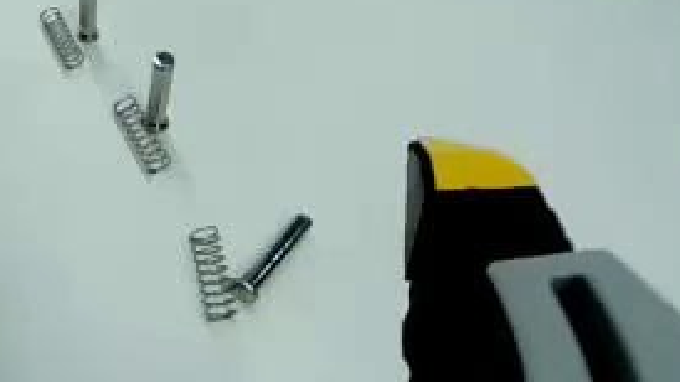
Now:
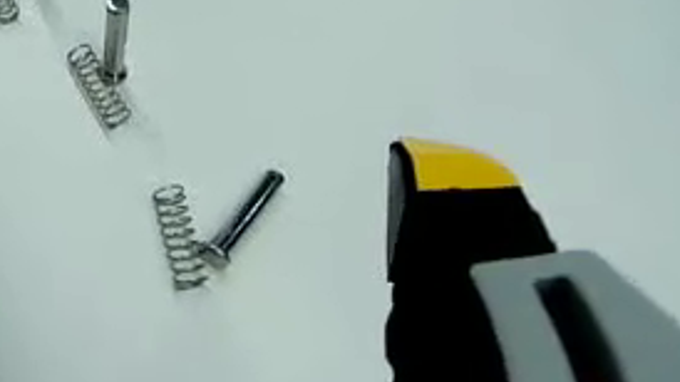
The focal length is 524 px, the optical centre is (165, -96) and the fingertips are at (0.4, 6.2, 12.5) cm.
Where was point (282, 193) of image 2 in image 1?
[309, 236]
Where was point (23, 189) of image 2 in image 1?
[66, 226]
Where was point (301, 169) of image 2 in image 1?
[325, 212]
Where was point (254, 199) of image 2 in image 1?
[283, 241]
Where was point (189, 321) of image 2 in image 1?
[218, 350]
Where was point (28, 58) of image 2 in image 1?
[74, 105]
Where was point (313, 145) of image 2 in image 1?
[340, 190]
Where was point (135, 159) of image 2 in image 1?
[172, 201]
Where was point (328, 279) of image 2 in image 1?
[349, 312]
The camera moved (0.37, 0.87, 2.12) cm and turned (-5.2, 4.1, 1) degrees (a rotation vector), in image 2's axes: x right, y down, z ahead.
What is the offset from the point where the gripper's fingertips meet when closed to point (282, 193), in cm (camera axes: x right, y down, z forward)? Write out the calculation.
In image 1: (309, 236)
Lens distortion: too large to triangulate
Depth by eye ≈ 23.0 cm
Right of the camera ≈ 5.9 cm
Down from the camera ≈ 14.5 cm
From the fingertips = (right, down, depth) - fingertips = (5.9, 14.5, 23.0) - (0.4, 6.2, 12.5) = (5.5, 8.3, 10.5) cm
Would closing now pinch that exact spot? no
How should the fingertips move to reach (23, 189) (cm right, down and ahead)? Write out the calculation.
In image 1: (66, 226)
Lens distortion: too large to triangulate
Depth by eye ≈ 21.7 cm
Right of the camera ≈ -6.8 cm
Down from the camera ≈ 13.6 cm
From the fingertips = (right, down, depth) - fingertips = (-6.8, 13.6, 21.7) - (0.4, 6.2, 12.5) = (-7.2, 7.4, 9.2) cm
Would closing now pinch that exact spot? no
